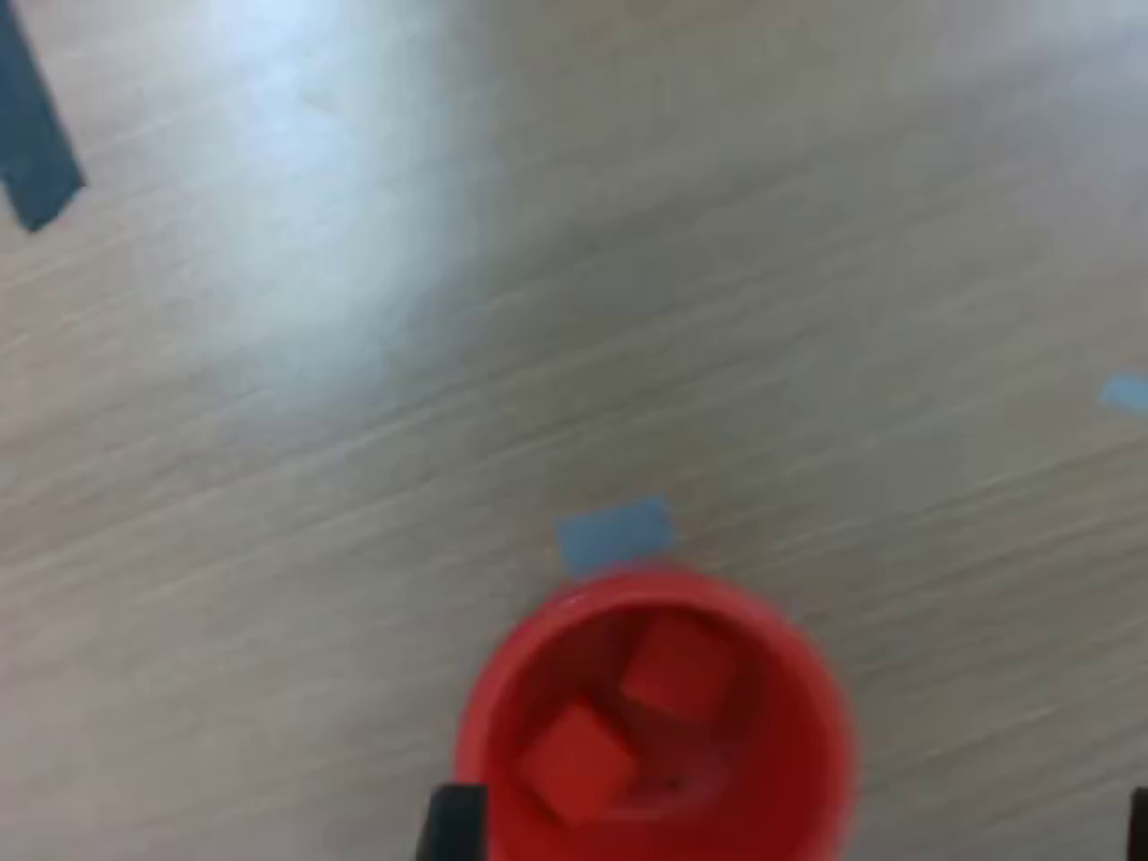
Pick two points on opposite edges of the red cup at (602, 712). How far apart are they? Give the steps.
True size: about 9.0 cm
Endpoints: (465, 712), (843, 712)
Size in the image = 843 - 465 = 378 px
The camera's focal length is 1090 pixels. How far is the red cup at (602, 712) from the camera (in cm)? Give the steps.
Distance = focal length * true size / size in the image = 1090 * 9.0 / 378 = 26.0 cm
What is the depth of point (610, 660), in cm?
32.9
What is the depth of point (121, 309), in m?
0.32
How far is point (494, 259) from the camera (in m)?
0.32
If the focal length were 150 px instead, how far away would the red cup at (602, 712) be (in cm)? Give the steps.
Distance = focal length * true size / size in the image = 150 * 9.0 / 378 = 3.6 cm
